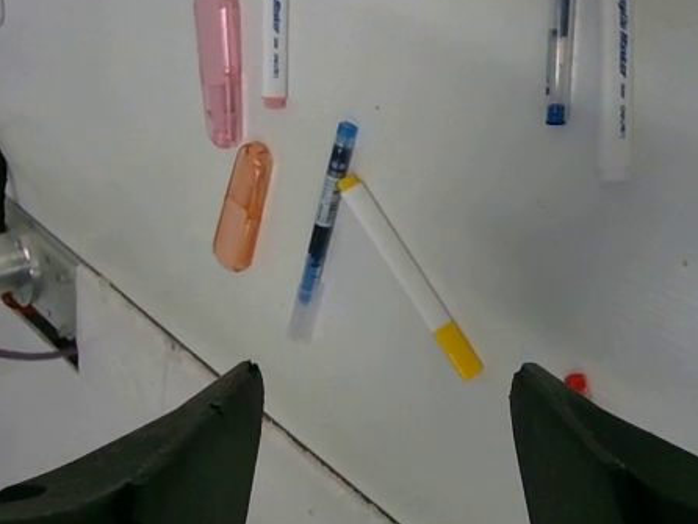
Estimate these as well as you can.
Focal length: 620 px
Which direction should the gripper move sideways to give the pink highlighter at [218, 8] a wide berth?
Right
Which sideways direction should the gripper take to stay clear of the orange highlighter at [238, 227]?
Right
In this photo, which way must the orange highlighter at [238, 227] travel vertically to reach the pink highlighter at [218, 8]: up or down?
Up
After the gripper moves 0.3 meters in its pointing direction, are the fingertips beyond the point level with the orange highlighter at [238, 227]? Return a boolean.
True
